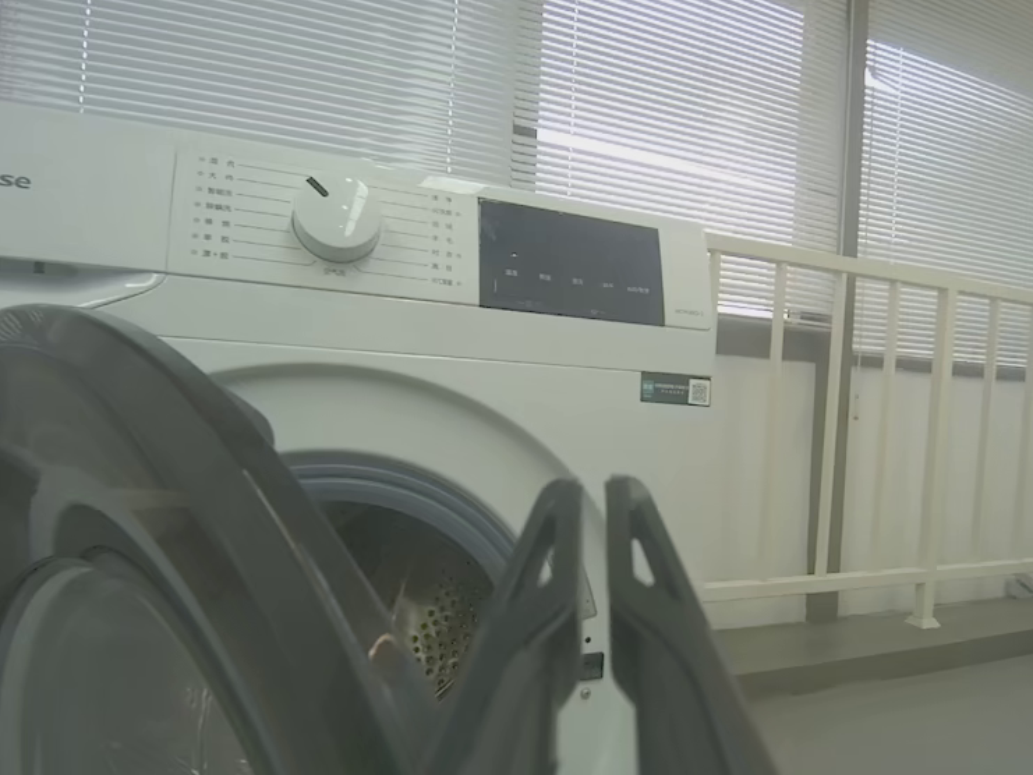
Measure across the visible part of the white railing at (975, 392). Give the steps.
True size ~ 71.2 cm
Opposite edges: (954, 583), (987, 284)
Apparent size = sqrt((987 - 954)**2 + (583 - 284)**2) = 301 px
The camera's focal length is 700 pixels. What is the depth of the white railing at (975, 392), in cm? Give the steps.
Depth = focal length * true size / apparent size = 700 * 71.2 / 301 = 165.6 cm
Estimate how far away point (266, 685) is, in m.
0.153
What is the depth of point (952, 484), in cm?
163.1
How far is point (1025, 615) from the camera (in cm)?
166.1
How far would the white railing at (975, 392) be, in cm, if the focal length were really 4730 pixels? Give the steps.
Depth = focal length * true size / apparent size = 4730 * 71.2 / 301 = 1118.9 cm
